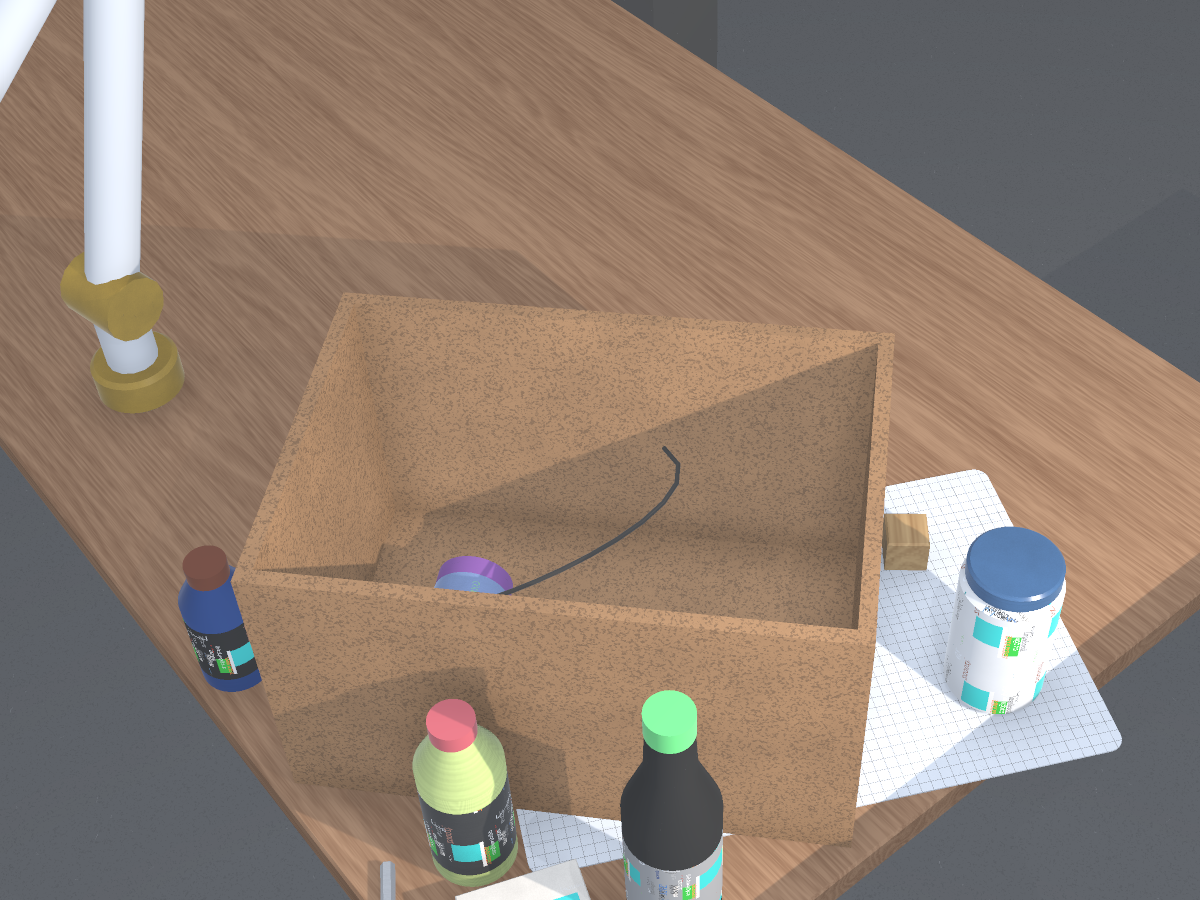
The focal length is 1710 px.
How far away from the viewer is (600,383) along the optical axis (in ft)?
3.948

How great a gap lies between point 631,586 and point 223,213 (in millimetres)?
601

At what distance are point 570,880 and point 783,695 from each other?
19.5cm

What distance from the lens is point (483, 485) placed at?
1.304 m

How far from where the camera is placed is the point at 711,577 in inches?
50.48

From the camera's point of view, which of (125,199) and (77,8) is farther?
(77,8)

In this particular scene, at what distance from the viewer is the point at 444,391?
4.051 ft

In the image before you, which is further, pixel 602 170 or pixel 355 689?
pixel 602 170

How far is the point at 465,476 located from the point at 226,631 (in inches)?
8.68

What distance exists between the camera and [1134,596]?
1.258 meters

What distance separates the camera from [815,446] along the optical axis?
121.5 cm

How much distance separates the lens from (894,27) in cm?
286.6

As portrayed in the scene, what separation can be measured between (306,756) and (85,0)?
0.567 metres

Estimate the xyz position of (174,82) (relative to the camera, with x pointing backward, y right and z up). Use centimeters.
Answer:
(-176.7, -43.9, 37.9)

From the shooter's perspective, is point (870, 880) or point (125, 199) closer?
point (125, 199)

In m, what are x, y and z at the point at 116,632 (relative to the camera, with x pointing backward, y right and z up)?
(-2.058, -0.581, -0.219)

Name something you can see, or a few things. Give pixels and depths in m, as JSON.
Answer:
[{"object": "jar", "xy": [1004, 619], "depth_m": 1.110}]

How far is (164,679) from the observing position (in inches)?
79.02
